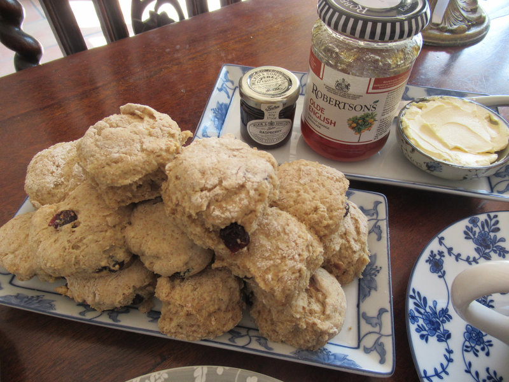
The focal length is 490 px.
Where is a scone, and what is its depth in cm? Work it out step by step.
Position in the image: (219, 191)
Opposite edges: (190, 237), (247, 145)
Size in pixels = √((247 − 190)² + (237 − 145)²) = 108 px
True size ≈ 5.8 cm
Depth = focal length × true size / size in pixels = 490 × 5.8 / 108 = 26.3 cm
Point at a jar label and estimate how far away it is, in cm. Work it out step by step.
Position in the image: (350, 104)
Opposite edges: (304, 98), (397, 109)
Size in pixels = √((397 − 304)² + (109 − 98)²) = 94 px
True size ≈ 6.5 cm
Depth = focal length × true size / size in pixels = 490 × 6.5 / 94 = 33.9 cm
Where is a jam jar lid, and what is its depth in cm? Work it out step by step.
Position in the image: (269, 86)
Opposite edges: (238, 86), (299, 86)
Size in pixels = 299 − 238 = 61 px
True size ≈ 4.6 cm
Depth = focal length × true size / size in pixels = 490 × 4.6 / 61 = 37.0 cm
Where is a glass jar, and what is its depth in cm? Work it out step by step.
Position in the image: (268, 106)
Opposite edges: (263, 148), (271, 66)
Size in pixels = √((271 − 263)² + (148 − 66)²) = 82 px
True size ≈ 6.2 cm
Depth = focal length × true size / size in pixels = 490 × 6.2 / 82 = 37.0 cm
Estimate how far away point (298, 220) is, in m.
0.290
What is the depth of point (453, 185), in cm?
37.3
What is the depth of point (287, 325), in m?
0.286
